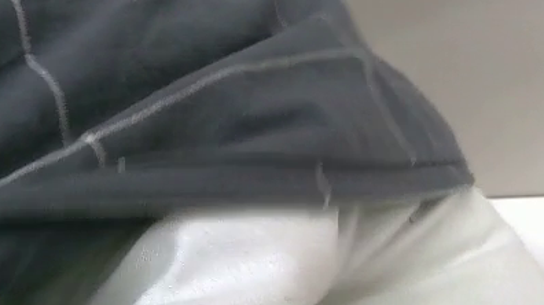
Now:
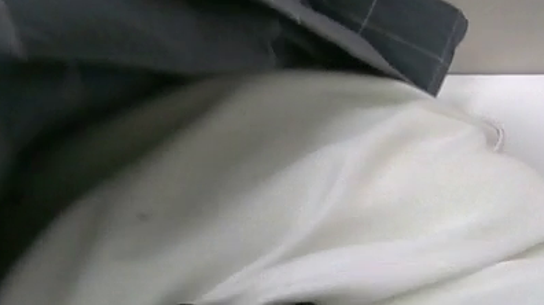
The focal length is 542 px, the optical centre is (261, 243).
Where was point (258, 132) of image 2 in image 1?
out of view
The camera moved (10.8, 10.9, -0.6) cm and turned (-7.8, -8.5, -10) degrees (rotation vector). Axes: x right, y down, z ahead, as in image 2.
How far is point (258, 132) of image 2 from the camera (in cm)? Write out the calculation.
In image 1: out of view, so can't triangulate
Depth by eye ~ 15.6 cm
